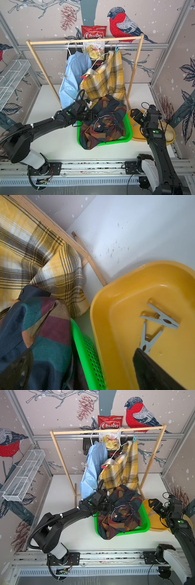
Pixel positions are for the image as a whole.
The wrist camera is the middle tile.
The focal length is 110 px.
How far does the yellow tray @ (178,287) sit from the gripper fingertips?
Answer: approximately 19.7 cm
